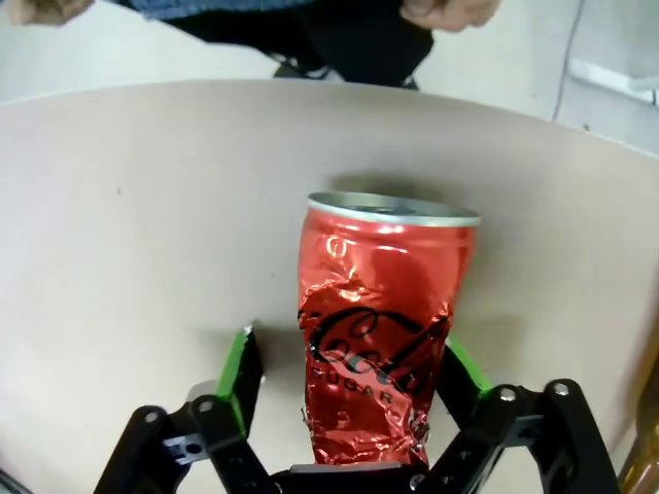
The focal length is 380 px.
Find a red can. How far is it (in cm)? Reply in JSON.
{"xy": [385, 259], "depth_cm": 8.9}
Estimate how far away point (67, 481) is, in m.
0.211
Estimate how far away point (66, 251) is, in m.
0.155
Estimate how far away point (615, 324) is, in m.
0.134
